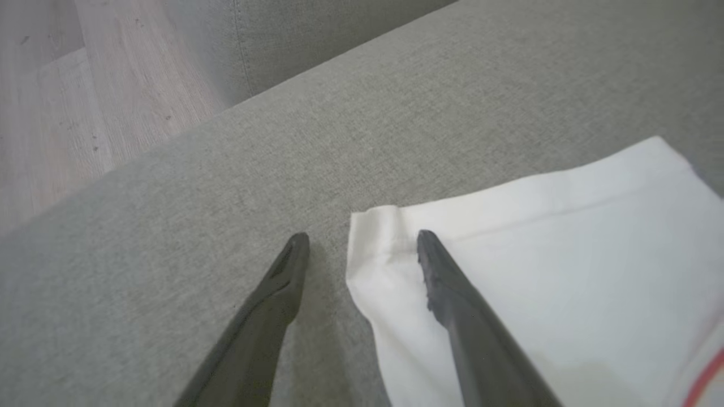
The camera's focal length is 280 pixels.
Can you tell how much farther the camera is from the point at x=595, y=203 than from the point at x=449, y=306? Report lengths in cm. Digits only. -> 3.0
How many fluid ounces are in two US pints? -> 32 US fluid ounces
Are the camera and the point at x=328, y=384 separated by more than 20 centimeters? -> no
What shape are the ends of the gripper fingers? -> They narrow to blunt, rounded tips.
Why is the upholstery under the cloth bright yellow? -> It isn't yellow; it's grey.
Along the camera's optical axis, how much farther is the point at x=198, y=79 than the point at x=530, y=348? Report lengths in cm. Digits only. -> 52.0
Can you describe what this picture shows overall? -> Two dark gripper fingers are held over a grey fabric surface that looks like part of a sofa. A piece of white cloth lies on it, with a bit of red at the right edge of the photo. Pale wood-look flooring shows in the upper left.
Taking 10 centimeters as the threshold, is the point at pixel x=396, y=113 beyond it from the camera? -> yes
